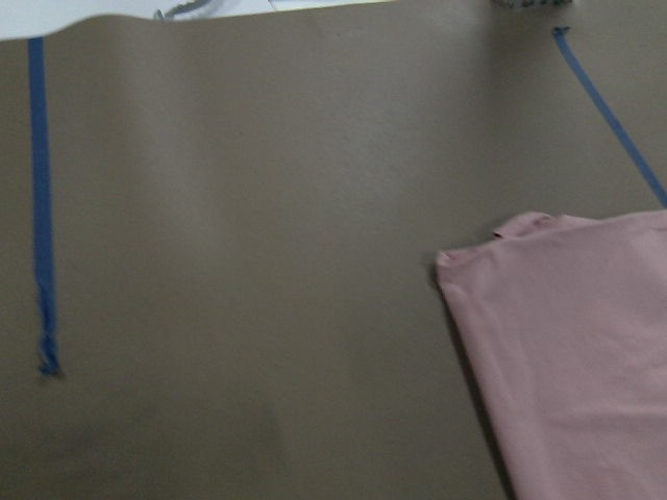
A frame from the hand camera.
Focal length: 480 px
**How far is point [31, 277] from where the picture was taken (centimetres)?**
Roughly 25.9 cm from the viewpoint.

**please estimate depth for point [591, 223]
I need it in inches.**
Around 12.7 in.

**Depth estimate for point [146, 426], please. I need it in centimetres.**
23.4 cm from the camera.

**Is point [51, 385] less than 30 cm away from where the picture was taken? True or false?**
True

